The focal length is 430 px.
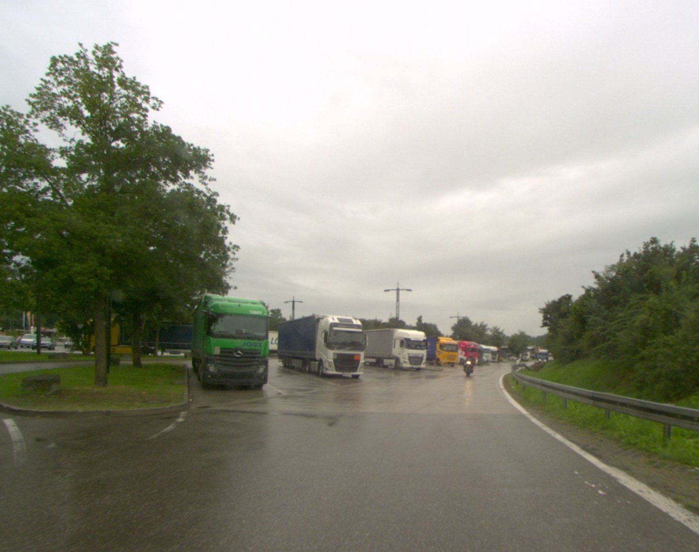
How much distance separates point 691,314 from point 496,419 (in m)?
6.41

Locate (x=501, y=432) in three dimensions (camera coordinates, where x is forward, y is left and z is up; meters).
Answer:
(8.23, -3.17, -3.22)

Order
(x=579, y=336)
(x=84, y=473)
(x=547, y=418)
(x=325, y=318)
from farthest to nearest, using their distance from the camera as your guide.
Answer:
1. (x=325, y=318)
2. (x=579, y=336)
3. (x=547, y=418)
4. (x=84, y=473)

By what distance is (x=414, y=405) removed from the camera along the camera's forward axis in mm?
13507

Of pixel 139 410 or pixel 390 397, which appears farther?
pixel 390 397

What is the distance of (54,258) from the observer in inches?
518

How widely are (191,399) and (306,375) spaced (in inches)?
570

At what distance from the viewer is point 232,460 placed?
6761 millimetres

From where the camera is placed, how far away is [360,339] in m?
27.2

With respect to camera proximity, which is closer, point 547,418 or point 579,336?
point 547,418

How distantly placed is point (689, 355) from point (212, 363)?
15864 mm

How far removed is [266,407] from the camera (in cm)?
1384

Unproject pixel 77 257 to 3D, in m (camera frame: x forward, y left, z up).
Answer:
(13.71, 7.33, 0.34)

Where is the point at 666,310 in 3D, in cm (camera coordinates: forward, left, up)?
(1122, -917, -87)

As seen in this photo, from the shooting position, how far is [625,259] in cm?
1613

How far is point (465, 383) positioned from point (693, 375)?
14.0 metres

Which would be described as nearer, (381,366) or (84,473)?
(84,473)

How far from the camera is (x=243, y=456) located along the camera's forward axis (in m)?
7.05

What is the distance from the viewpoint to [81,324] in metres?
44.5

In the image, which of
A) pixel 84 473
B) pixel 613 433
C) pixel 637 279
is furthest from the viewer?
pixel 637 279

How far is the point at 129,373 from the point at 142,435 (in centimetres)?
1591

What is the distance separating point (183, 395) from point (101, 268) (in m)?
4.53

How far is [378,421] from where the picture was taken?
10.2 meters
